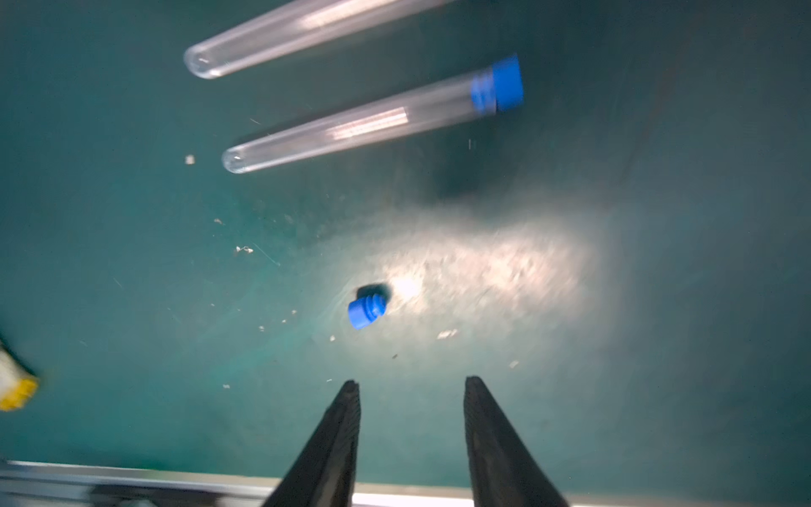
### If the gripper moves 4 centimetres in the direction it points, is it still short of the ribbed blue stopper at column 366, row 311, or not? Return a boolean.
true

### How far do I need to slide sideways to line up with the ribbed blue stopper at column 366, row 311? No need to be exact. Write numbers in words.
left by two centimetres

